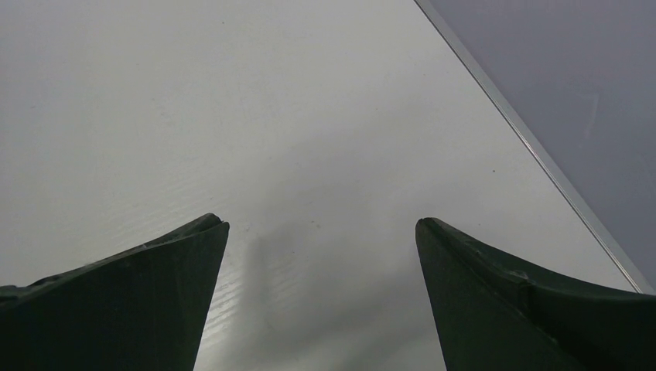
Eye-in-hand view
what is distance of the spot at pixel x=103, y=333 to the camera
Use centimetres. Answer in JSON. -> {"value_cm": 6.9}
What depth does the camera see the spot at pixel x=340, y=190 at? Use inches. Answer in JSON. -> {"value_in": 8.2}
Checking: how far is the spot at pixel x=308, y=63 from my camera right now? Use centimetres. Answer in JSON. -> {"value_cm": 24.2}
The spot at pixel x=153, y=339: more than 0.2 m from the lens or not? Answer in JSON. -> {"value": false}
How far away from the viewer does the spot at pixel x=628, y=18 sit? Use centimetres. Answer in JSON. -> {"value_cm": 17.1}
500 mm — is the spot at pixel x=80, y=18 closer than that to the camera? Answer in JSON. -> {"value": true}
